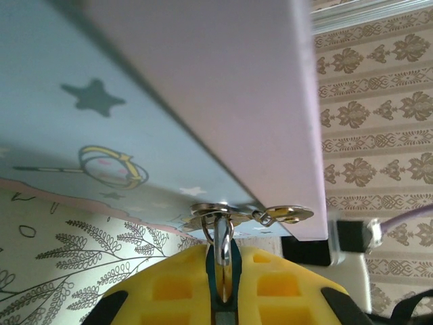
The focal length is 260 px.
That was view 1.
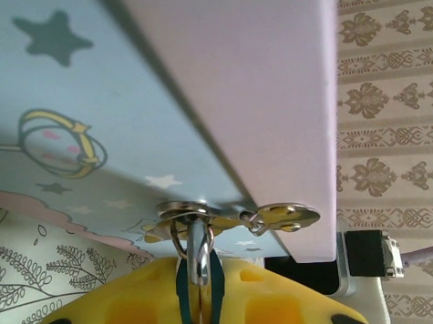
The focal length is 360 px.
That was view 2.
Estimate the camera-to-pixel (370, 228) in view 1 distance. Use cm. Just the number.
18.5

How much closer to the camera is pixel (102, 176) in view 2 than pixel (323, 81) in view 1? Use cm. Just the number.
60.0

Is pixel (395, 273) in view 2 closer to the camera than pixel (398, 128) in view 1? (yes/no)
Yes.

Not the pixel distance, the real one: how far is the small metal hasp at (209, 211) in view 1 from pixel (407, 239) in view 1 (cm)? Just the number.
65.1

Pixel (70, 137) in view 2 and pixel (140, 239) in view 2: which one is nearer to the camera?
pixel (70, 137) in view 2

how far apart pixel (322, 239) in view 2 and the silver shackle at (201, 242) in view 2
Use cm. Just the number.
5.1

